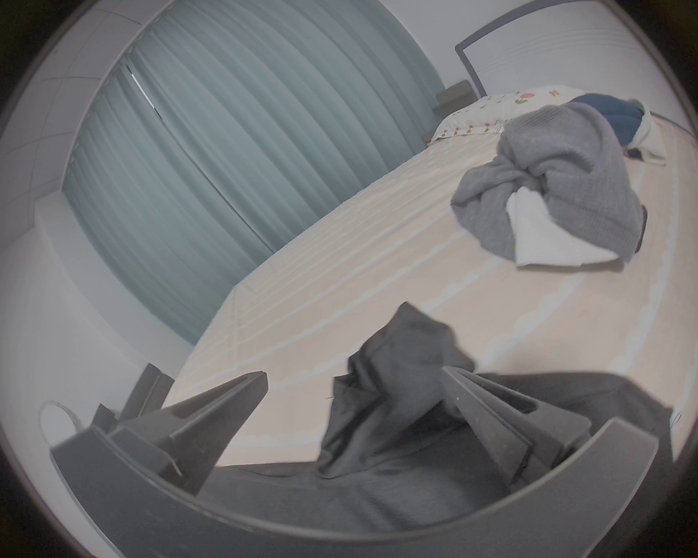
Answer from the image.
(1) Give me the range from the camera to pixel (276, 224).
(a) 1.244 meters
(b) 2.151 meters
Solution: a
(2) Does pixel (285, 205) appear deeper in the image than pixel (366, 289)?
(a) No
(b) Yes
Solution: b
(3) camera-to-pixel (331, 339) minus camera-to-pixel (386, 332)?
(a) 0.129 meters
(b) 0.063 meters
(c) 0.267 meters
(d) 0.030 meters
Solution: b
(4) What is the depth value of pixel (519, 267)?
(a) 0.085 meters
(b) 0.148 meters
(c) 0.049 meters
Solution: b
(5) Please estimate how far pixel (215, 256) lies from pixel (366, 289).
(a) 2.716 meters
(b) 1.529 meters
Solution: b
(6) Camera distance of pixel (215, 256)?
(a) 0.276 meters
(b) 1.317 meters
(c) 2.880 meters
(d) 0.603 meters
Solution: b
